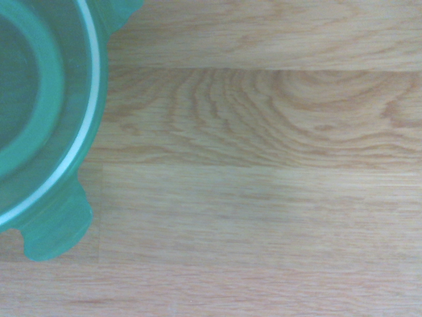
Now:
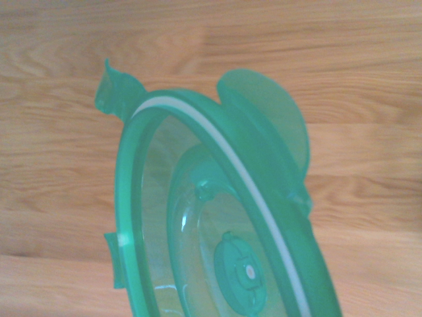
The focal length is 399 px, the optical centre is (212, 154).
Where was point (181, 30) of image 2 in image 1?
out of view
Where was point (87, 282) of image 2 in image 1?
out of view
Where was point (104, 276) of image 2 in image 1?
out of view
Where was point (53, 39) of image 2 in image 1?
out of view
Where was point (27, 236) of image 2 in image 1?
out of view
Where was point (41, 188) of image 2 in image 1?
out of view
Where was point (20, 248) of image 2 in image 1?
out of view
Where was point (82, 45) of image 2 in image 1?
out of view
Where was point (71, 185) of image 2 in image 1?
out of view
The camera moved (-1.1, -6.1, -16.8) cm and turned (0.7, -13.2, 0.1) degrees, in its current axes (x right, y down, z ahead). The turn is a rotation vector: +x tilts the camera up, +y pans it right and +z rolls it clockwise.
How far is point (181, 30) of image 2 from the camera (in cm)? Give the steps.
Same point in image 1: out of view, so can't triangulate
Depth by eye ≈ 41.3 cm
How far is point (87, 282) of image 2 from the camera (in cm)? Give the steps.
Same point in image 1: out of view, so can't triangulate
Depth by eye ≈ 46.1 cm
